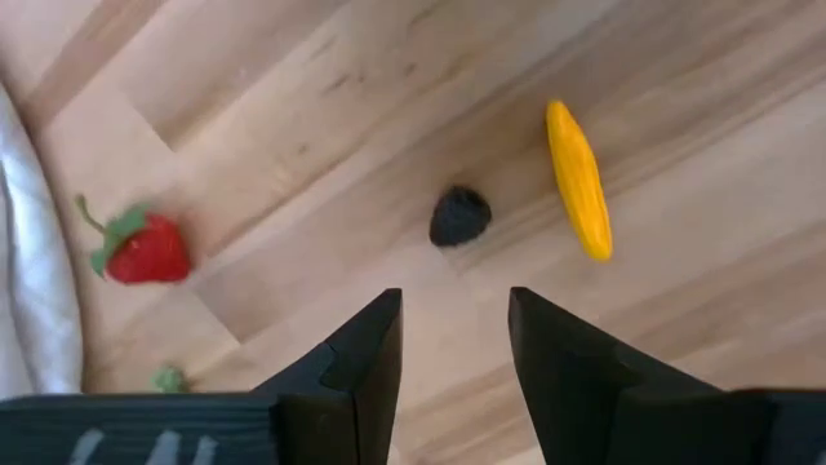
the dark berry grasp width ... 2 cm.
